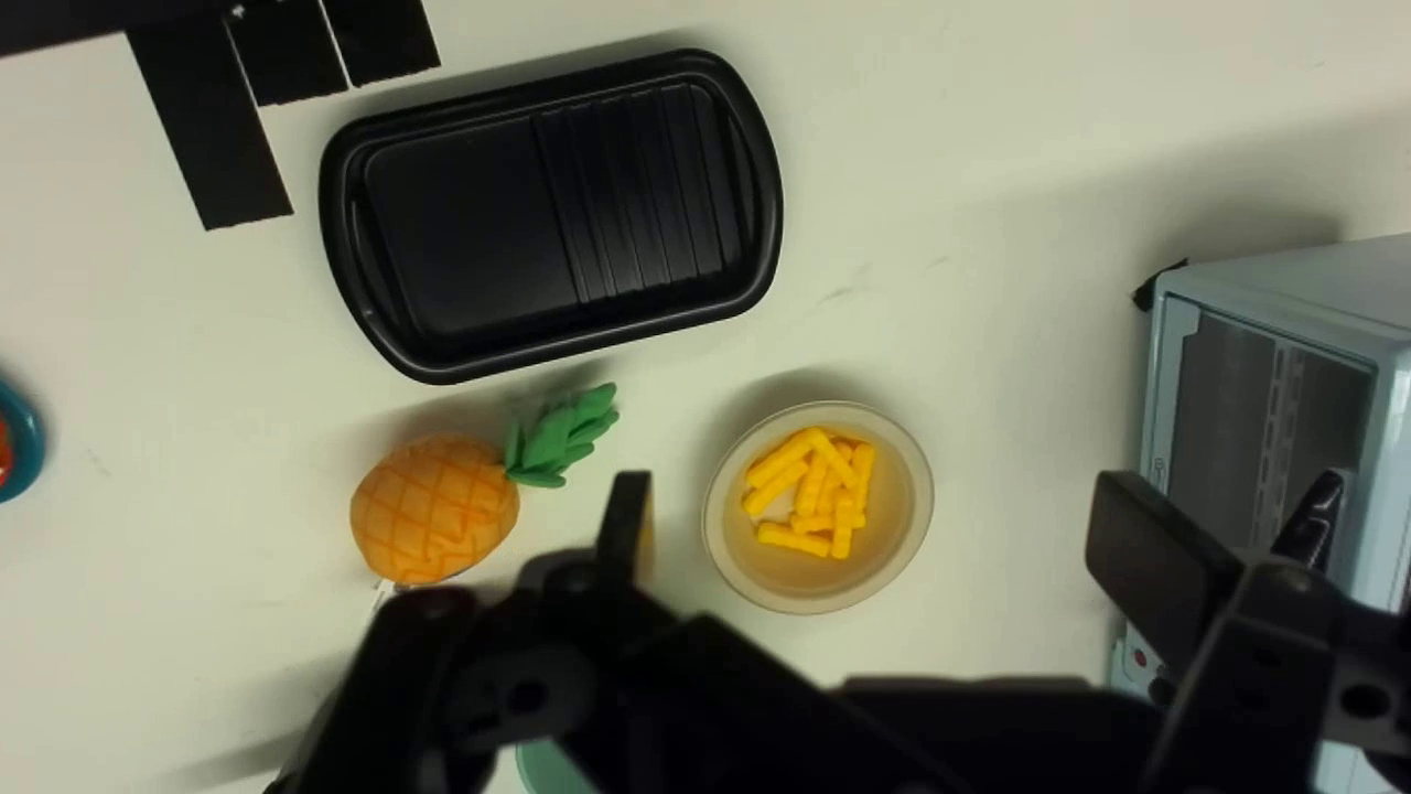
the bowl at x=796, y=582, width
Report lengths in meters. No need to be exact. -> 0.16 m
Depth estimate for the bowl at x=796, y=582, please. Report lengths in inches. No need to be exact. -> 23 in
